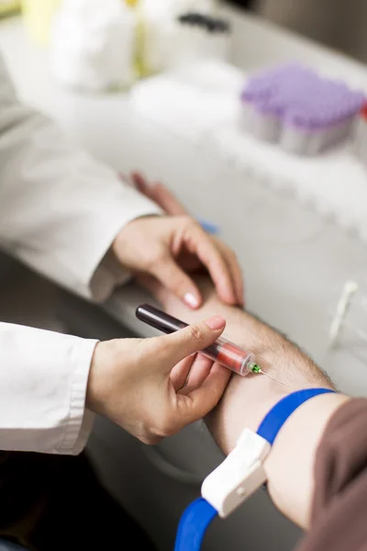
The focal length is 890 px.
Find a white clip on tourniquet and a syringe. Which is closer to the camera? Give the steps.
White clip on tourniquet: pixel (237, 474), depth ≈ 51.9 cm
Syringe: pixel (213, 352), depth ≈ 60.1 cm
Comparison: 51.9 < 60.1
Answer: white clip on tourniquet
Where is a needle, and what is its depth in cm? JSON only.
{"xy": [260, 370], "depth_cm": 61.2}
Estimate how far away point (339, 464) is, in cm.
48.2
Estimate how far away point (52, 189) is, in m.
0.744
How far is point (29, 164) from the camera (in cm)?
75.4
